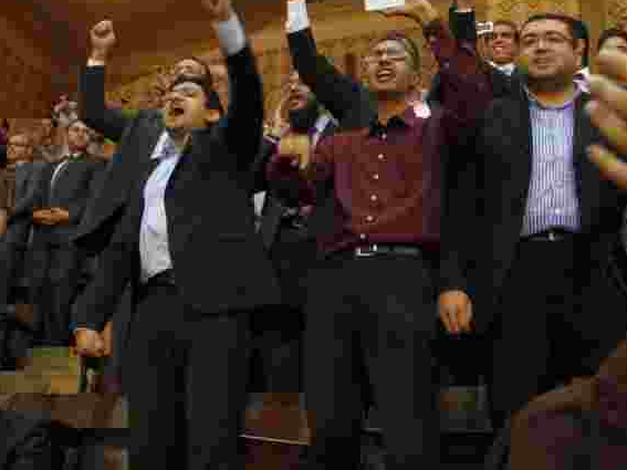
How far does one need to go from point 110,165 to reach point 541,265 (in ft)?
4.94

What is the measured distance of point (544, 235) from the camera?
7.81 feet

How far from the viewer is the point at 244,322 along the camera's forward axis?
8.13 ft

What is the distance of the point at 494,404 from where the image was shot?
2264 millimetres

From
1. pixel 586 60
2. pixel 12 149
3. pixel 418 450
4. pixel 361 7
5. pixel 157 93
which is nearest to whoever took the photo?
pixel 418 450

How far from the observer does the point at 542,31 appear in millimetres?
2631

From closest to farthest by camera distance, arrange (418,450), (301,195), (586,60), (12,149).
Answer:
(418,450) → (301,195) → (586,60) → (12,149)

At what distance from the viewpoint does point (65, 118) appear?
532 cm

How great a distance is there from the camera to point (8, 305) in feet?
14.3

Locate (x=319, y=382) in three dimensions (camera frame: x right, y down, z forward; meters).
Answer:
(0.01, 0.35, 2.28)

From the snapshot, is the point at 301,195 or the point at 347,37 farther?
the point at 347,37

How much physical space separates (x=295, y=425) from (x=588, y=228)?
3.29 feet

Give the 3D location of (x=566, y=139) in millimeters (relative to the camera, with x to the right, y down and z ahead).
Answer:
(679, -255, 2497)

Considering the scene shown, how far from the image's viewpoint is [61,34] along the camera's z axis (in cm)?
815

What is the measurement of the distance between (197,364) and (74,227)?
213cm

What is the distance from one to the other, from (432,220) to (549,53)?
2.00ft

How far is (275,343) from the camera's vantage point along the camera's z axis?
3.09 meters

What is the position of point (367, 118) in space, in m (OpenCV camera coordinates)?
(0.17, -0.37, 3.00)

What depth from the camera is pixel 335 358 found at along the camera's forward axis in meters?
2.29

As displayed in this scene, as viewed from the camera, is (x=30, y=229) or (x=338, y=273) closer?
(x=338, y=273)

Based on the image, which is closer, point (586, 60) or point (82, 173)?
point (586, 60)

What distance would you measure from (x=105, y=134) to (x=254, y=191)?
83 centimetres

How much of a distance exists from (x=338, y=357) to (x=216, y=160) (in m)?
0.72
